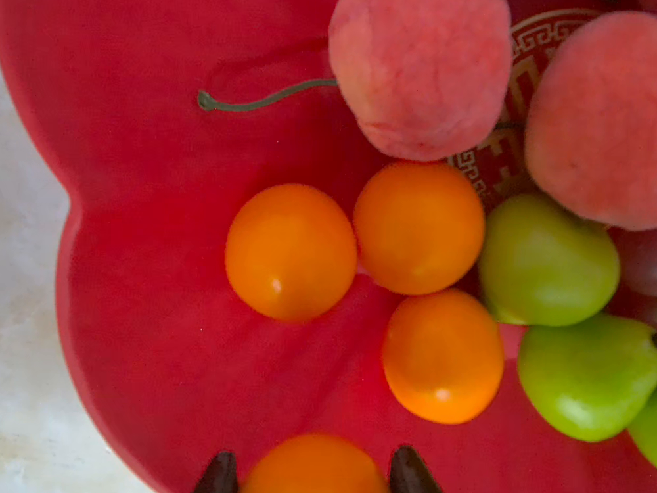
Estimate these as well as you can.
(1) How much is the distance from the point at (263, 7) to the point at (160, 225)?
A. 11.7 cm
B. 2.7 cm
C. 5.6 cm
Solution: C. 5.6 cm
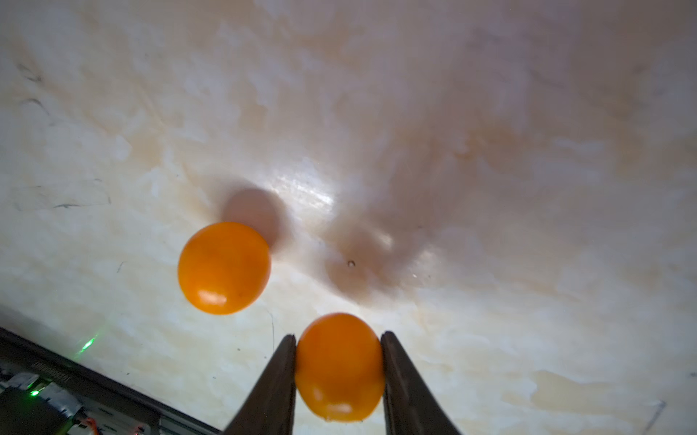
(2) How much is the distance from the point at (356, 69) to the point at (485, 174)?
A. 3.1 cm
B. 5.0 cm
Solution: B. 5.0 cm
